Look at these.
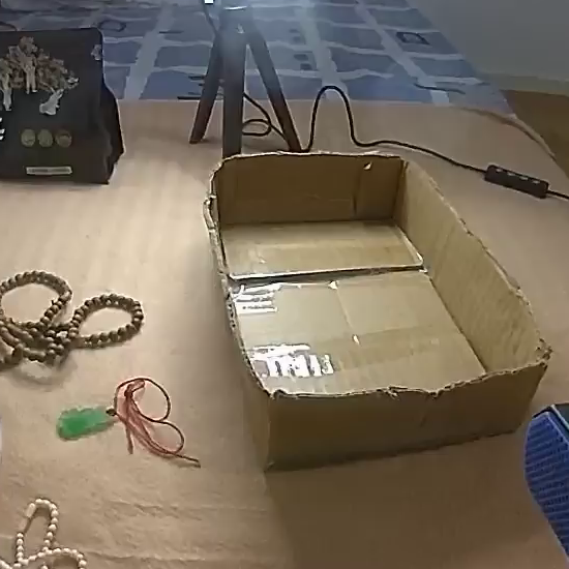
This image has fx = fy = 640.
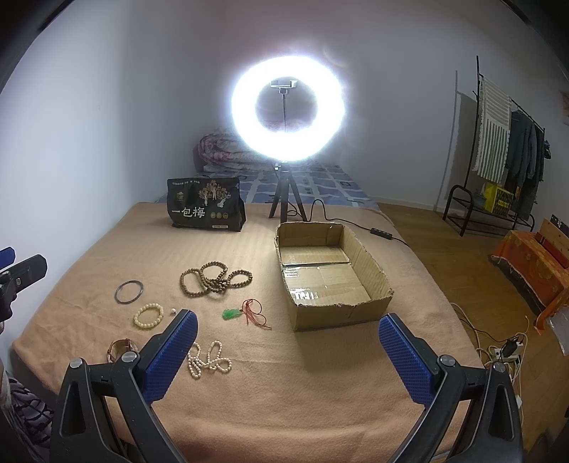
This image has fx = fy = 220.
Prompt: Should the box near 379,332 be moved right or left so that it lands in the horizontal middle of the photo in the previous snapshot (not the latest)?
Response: left

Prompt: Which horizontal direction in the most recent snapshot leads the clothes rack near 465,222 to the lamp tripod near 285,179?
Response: left

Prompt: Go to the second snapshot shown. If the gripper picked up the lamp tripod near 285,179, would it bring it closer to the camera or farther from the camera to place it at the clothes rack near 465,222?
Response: farther

